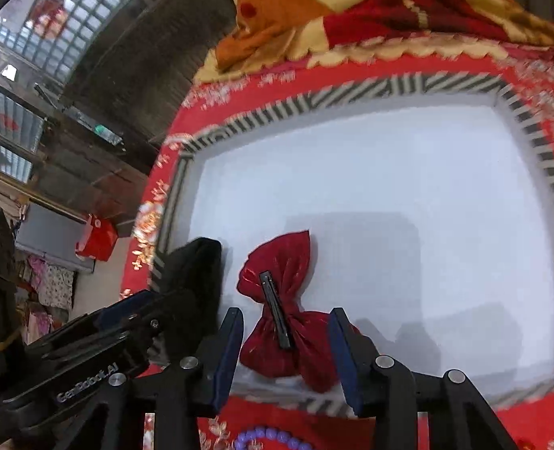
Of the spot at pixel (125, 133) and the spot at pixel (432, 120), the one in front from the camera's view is the spot at pixel (432, 120).
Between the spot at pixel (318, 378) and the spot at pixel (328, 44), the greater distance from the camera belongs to the spot at pixel (328, 44).
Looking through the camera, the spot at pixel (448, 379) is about 5.7 centimetres away.
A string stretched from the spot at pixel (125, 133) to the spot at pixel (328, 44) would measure 100.2 centimetres.
